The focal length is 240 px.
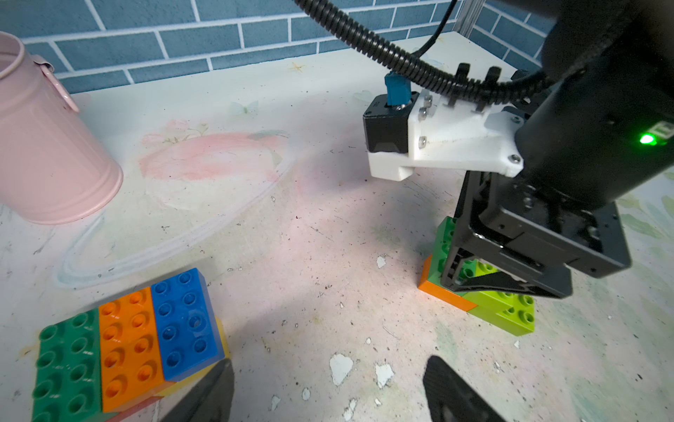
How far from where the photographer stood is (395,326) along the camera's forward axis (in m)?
0.211

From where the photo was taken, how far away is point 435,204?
11.33 inches

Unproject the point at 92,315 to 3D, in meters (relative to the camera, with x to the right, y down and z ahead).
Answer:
(-0.160, 0.057, 0.159)

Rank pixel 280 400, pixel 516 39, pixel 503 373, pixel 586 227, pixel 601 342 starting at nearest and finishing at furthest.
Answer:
pixel 586 227
pixel 280 400
pixel 503 373
pixel 601 342
pixel 516 39

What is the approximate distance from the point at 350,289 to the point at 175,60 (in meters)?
0.450

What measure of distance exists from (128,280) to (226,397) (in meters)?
0.190

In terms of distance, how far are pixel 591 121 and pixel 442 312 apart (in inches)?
6.77

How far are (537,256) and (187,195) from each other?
11.87 inches

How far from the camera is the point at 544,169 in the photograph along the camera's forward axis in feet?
0.361

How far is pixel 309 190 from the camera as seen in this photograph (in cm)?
28.1

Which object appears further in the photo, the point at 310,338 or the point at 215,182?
the point at 215,182

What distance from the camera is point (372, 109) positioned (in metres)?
0.150

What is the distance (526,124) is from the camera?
4.65 inches

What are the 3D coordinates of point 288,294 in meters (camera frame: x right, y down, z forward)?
(-0.038, 0.059, 0.216)

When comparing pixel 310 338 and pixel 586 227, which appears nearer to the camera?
pixel 586 227

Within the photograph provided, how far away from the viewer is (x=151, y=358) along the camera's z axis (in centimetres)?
15.1

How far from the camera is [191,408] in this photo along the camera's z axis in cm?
6.8
